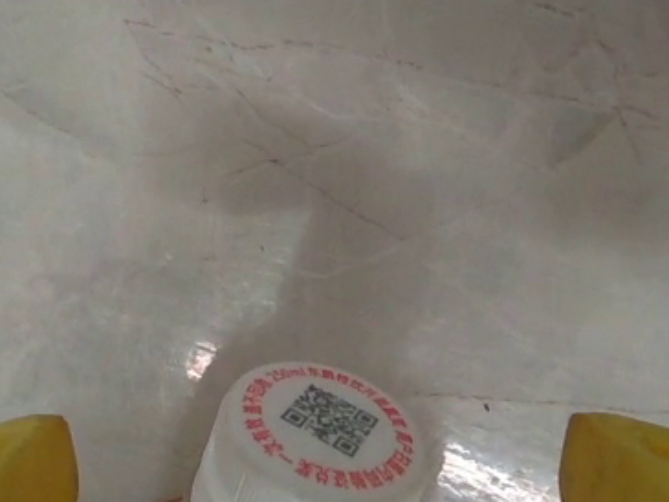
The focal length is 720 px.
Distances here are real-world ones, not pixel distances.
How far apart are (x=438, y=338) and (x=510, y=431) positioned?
22mm

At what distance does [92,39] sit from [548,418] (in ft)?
0.33

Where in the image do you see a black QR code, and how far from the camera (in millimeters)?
(330, 420), 101 millimeters

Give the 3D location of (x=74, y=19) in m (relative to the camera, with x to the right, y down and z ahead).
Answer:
(-0.043, -0.038, 0.113)

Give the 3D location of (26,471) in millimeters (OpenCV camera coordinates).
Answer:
(-34, 24, 80)

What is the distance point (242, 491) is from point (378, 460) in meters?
0.02

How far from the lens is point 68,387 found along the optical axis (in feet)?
0.46

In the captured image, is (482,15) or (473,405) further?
(473,405)

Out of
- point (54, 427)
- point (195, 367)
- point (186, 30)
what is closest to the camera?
point (54, 427)

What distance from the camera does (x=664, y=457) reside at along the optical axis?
0.263 feet

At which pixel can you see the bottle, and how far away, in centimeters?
[316, 464], 9.3 centimeters

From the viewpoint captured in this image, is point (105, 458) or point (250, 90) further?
point (105, 458)

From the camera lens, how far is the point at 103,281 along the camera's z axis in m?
0.13

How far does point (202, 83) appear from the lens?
0.11m

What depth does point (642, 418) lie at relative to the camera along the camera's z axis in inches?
4.93

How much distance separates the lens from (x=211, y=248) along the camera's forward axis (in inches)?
4.92

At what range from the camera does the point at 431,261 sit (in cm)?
12.0

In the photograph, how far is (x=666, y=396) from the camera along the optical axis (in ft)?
0.40
